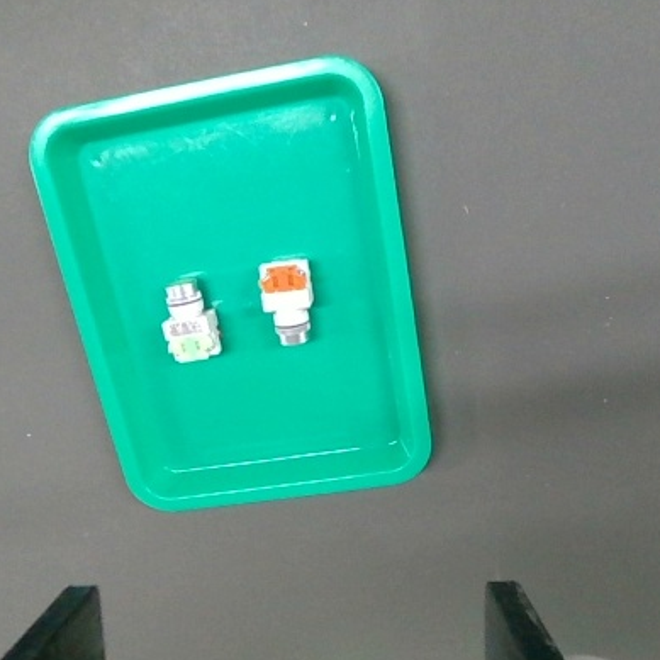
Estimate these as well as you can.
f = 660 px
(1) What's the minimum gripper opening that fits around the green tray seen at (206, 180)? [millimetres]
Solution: Approximately 265 mm.
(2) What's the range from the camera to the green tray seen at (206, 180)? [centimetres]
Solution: Approximately 50.5 cm.
